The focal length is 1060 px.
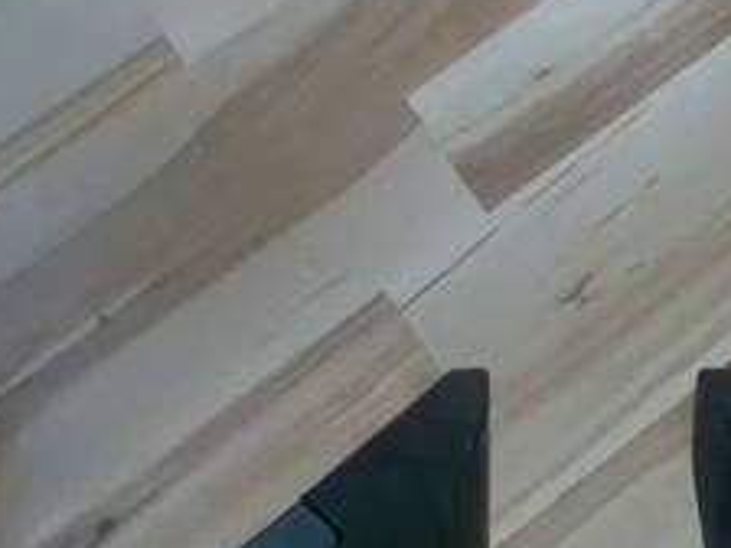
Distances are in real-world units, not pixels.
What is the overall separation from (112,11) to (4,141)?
4.9 centimetres

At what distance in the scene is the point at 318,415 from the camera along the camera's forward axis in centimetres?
33.3

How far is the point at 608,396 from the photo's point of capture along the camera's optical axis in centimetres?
34.0

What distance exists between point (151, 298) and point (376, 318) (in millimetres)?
67

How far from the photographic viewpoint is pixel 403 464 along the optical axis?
3.23 inches

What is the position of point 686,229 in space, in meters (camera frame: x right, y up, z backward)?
(0.106, 0.014, -0.337)

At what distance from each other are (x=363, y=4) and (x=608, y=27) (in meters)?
0.078

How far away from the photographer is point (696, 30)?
1.088ft

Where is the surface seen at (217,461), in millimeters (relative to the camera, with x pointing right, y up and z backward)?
(-43, -57, -332)

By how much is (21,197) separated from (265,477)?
110 mm

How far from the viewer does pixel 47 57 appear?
31.8cm

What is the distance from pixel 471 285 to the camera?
0.333 metres

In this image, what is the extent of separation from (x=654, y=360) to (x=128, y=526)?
0.562 feet

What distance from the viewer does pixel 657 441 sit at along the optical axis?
1.122 ft

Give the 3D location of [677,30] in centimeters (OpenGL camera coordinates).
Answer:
(10.2, 7.9, -33.1)

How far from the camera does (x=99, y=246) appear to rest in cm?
32.4

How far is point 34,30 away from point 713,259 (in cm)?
22.0

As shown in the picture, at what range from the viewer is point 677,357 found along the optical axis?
340 mm
